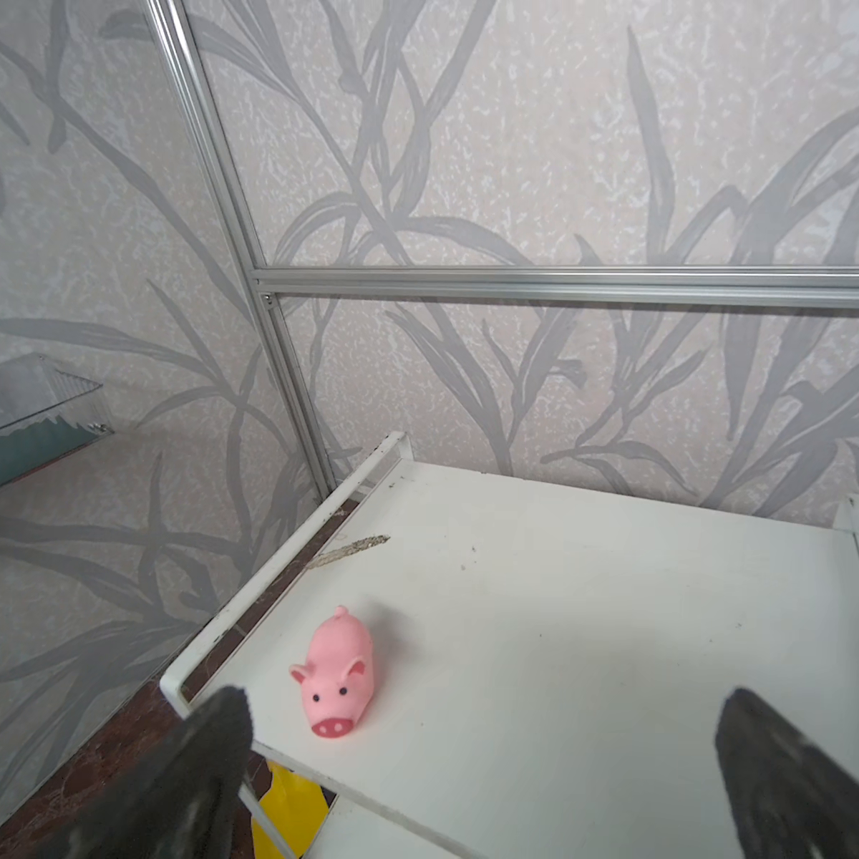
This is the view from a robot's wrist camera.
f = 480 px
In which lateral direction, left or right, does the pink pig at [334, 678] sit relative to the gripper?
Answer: left
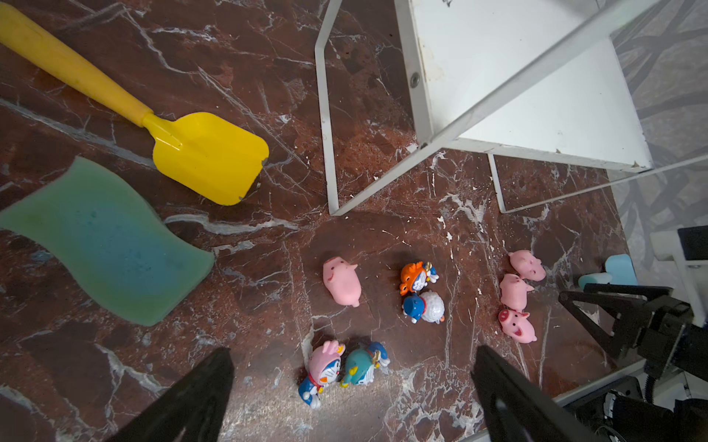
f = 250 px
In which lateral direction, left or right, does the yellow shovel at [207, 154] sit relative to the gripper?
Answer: left
